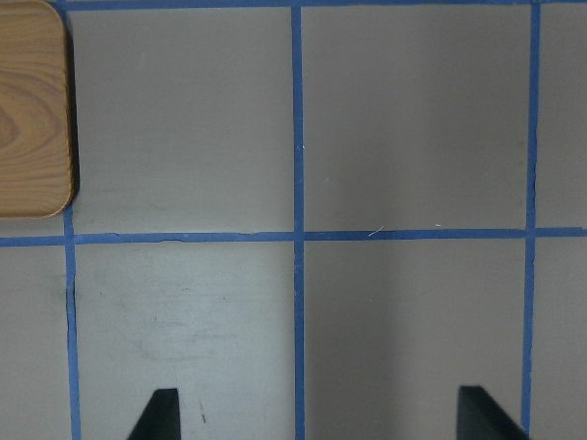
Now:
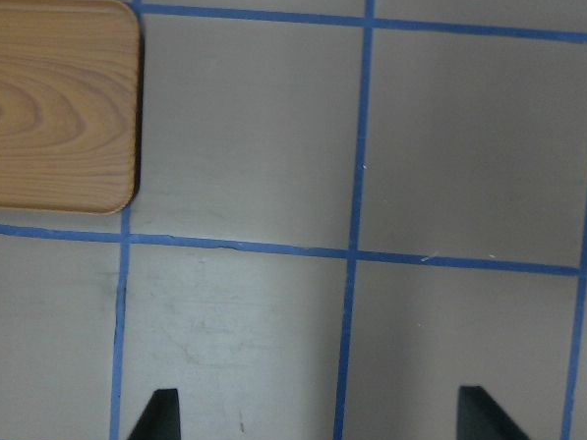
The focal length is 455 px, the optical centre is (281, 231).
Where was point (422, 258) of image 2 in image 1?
[369, 234]
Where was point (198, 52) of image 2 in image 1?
[125, 46]
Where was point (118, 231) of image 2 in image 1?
[62, 233]
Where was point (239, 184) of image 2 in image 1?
[179, 175]
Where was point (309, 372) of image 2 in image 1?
[266, 358]
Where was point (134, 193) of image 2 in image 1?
[73, 194]
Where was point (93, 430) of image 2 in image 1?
[56, 435]
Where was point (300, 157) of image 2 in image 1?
[238, 143]
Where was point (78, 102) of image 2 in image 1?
[9, 106]
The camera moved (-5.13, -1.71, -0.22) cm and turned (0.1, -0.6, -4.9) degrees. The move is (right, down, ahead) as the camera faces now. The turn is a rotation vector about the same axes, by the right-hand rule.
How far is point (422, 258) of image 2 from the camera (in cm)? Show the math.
Same point in image 1: (369, 234)
Lens distortion: small
Corrected for the turn = (369, 234) rotated by (-0.1, 0.6, 4.9) degrees = (373, 243)
Parallax in x = 373 − 422 = -49 px
Pixels from centre = 373 − 281 = 92 px
Depth = (focal length × move right − pixels from centre × move ahead) ÷ parallax = (455 × (-5.13) − 92 × (-0.22)) ÷ (-49) = (-2334.15 − (-20.24)) ÷ (-49) = -2313.91 ÷ (-49) = 47.2 cm
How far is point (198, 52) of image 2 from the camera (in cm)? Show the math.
Same point in image 1: (125, 46)
Lens distortion: small
Corrected for the turn = (125, 46) rotated by (-0.1, 0.6, 4.9) degrees = (147, 35)
Parallax in x = 147 − 198 = -51 px
Pixels from centre = 147 − 281 = -134 px
Depth = (focal length × move right − pixels from centre × move ahead) ÷ parallax = (455 × (-5.13) − (-134) × (-0.22)) ÷ (-51) = (-2334.15 − 29.48) ÷ (-51) = -2363.63 ÷ (-51) = 46.3 cm
